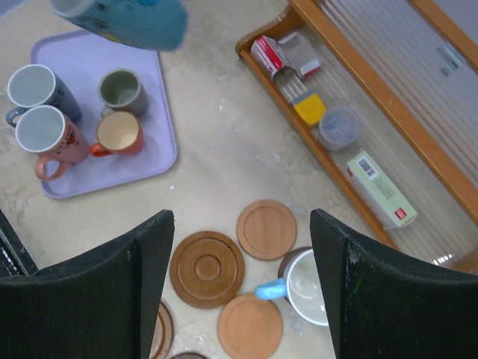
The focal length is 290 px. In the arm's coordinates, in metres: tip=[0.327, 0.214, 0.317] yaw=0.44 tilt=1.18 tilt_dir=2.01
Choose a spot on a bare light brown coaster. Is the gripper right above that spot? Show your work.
Bare light brown coaster: at (249, 323)
Going straight down, the gripper lands at: (244, 251)
Gap right in the image ≈ 0.007 m
Gap up in the image ≈ -0.098 m
Image right, in the arm's axes = (cos(yaw), sin(yaw)) = (cos(0.44), sin(0.44)) = (0.905, 0.426)
Image up, in the arm's axes = (-sin(yaw), cos(yaw)) = (-0.426, 0.905)
Move = gap right * image right + gap up * image up = 0.007 * (0.905, 0.426) + (-0.098) * (-0.426, 0.905) = (0.048, -0.086) m
New position = tip + move = (0.327, 0.214) + (0.048, -0.086) = (0.375, 0.128) m
Length of the move = sqrt(0.048^2 + (-0.086)^2) = 0.098 m
Lined up (within 0.02 m)? 0.098 >= 0.02, so no
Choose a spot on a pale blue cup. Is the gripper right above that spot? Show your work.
Pale blue cup: at (143, 24)
Going straight down, the gripper lands at: (244, 251)
Gap right in the image ≈ -0.085 m
Gap up in the image ≈ 0.177 m
Image right, in the arm's axes = (cos(yaw), sin(yaw)) = (cos(0.44), sin(0.44)) = (0.905, 0.426)
Image up, in the arm's axes = (-sin(yaw), cos(yaw)) = (-0.426, 0.905)
Move = gap right * image right + gap up * image up = -0.085 * (0.905, 0.426) + 0.177 * (-0.426, 0.905) = (-0.152, 0.124) m
New position = tip + move = (0.327, 0.214) + (-0.152, 0.124) = (0.175, 0.338) m
Length of the move = sqrt((-0.152)^2 + 0.124^2) = 0.196 m
Lined up (within 0.02 m)? 0.196 >= 0.02, so no
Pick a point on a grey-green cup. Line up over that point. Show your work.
Grey-green cup: at (122, 91)
Going straight down, the gripper lands at: (244, 251)
Gap right in the image ≈ -0.204 m
Gap up in the image ≈ 0.263 m
Image right, in the arm's axes = (cos(yaw), sin(yaw)) = (cos(0.44), sin(0.44)) = (0.905, 0.426)
Image up, in the arm's axes = (-sin(yaw), cos(yaw)) = (-0.426, 0.905)
Move = gap right * image right + gap up * image up = -0.204 * (0.905, 0.426) + 0.263 * (-0.426, 0.905) = (-0.297, 0.151) m
New position = tip + move = (0.327, 0.214) + (-0.297, 0.151) = (0.030, 0.365) m
Length of the move = sqrt((-0.297)^2 + 0.151^2) = 0.333 m
Already lined up (within 0.02 m)? 0.333 >= 0.02, so no
